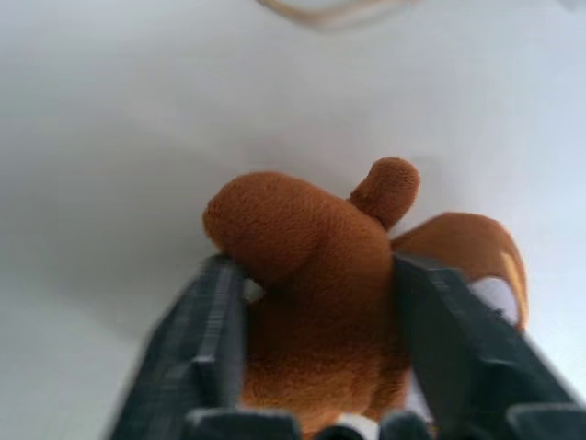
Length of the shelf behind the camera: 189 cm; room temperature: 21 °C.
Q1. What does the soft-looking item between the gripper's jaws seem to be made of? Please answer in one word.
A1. Plush

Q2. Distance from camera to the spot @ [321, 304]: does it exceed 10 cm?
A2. Nope.

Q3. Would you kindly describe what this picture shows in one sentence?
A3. A brown-orange stuffed toy lies on a pale, plain surface between the dark jaws of a gripper, with part of a thin tan item at the top edge.

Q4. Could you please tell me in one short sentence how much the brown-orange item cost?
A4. I'm sorry, but the photo doesn't show its price.

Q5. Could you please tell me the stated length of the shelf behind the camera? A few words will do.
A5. It is 189 cm.

